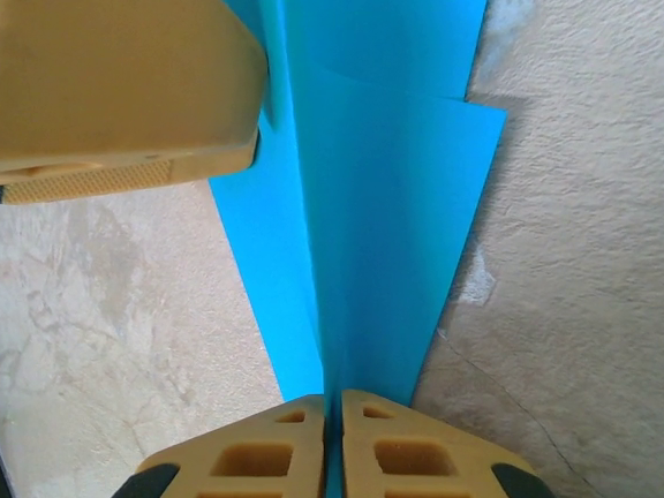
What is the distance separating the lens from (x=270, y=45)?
0.282 ft

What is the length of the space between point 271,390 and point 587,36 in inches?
3.87

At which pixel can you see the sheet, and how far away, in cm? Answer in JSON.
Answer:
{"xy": [370, 205], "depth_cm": 8.5}

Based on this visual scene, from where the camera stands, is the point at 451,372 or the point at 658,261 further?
the point at 451,372

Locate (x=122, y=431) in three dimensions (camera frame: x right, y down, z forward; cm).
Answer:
(-8.2, 7.1, 17.6)

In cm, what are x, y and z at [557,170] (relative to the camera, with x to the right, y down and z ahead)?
(3.4, -1.2, 6.8)

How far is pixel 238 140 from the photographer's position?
7.0 centimetres

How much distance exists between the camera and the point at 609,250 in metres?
0.064

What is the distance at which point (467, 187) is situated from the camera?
0.075 meters

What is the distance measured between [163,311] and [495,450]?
116 millimetres

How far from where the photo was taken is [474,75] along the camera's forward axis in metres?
0.076

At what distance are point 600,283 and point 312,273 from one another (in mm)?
50

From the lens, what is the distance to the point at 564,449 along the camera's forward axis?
0.069 m

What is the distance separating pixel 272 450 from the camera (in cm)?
7.2

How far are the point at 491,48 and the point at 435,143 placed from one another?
1.8 centimetres

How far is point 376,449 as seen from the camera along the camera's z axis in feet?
0.230

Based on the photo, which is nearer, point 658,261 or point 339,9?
point 658,261
